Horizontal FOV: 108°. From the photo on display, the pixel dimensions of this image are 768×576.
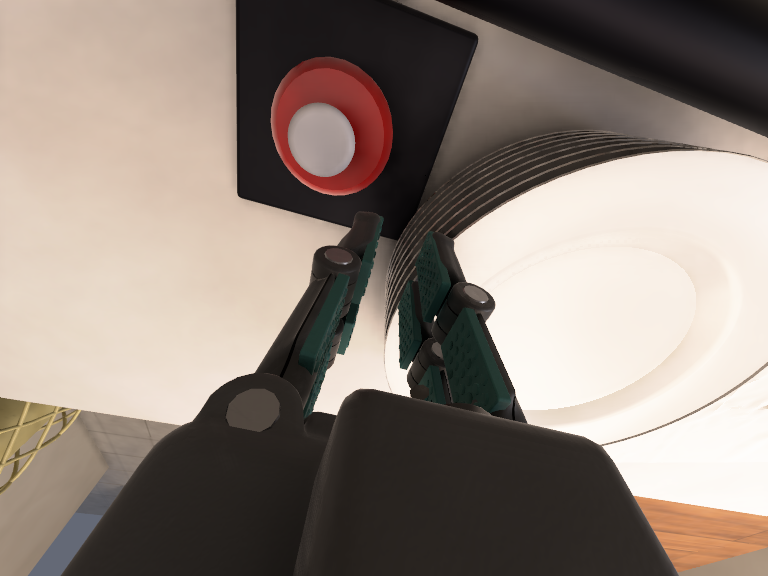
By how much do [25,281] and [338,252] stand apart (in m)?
0.384

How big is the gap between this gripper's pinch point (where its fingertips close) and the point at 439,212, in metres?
0.072

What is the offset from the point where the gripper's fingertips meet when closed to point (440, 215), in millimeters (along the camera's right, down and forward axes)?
(33, -45, 45)

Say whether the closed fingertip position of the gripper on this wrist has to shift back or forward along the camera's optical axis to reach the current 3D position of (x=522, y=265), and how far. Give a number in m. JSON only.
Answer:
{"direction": "forward", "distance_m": 0.023}

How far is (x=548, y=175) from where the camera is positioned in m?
0.136

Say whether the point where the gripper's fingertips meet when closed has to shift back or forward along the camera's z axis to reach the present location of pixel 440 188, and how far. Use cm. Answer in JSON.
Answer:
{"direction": "forward", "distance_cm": 6.6}

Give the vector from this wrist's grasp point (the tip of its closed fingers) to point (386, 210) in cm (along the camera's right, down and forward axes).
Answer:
(-0.1, -6.0, 8.8)

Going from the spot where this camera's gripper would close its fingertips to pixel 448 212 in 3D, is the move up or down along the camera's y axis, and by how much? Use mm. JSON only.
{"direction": "up", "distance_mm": 44}

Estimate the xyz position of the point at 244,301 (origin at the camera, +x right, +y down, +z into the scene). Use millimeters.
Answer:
(-142, 14, 288)

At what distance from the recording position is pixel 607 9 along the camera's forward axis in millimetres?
102

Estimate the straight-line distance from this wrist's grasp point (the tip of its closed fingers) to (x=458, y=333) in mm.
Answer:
52

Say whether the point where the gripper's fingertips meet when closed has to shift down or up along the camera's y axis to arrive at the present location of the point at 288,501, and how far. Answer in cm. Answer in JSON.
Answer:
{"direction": "down", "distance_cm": 2.9}

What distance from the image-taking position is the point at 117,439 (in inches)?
83.63

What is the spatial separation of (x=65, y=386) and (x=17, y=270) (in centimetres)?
19.2

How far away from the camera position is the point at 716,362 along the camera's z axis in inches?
7.68

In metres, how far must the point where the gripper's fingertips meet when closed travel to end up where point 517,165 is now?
0.106

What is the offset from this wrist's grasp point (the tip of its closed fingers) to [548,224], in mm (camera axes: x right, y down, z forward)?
(78, -30, 4)

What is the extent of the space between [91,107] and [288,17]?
0.503ft

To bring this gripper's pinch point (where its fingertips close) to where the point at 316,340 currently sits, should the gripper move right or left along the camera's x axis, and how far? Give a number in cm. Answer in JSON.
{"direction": "left", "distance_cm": 1.8}

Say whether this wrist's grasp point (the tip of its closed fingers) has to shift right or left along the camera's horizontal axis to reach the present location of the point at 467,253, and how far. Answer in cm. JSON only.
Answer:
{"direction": "right", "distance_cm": 4.1}
